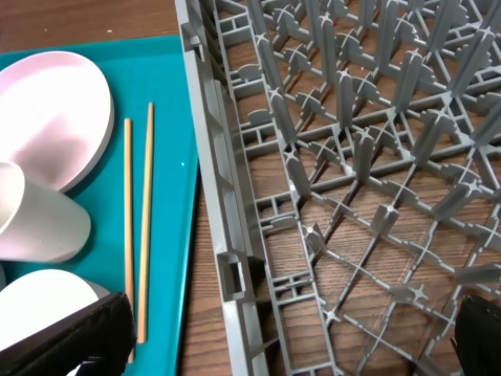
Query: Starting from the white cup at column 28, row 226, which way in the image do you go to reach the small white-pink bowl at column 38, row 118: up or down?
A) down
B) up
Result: B
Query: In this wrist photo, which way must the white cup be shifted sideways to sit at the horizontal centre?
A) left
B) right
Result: B
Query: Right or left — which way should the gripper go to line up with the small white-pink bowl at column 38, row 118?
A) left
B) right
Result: A
